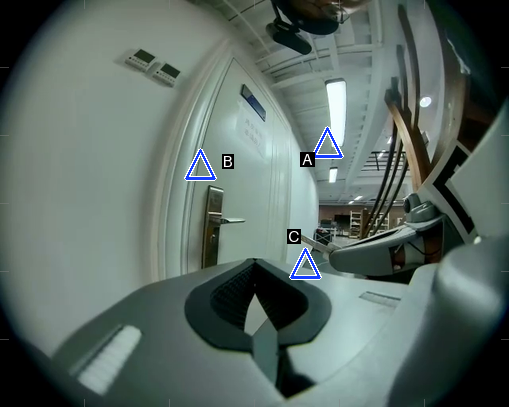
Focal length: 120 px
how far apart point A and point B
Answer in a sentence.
I'd say 2.51 metres.
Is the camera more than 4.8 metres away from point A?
no
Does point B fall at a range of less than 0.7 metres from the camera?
yes
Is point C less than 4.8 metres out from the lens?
yes
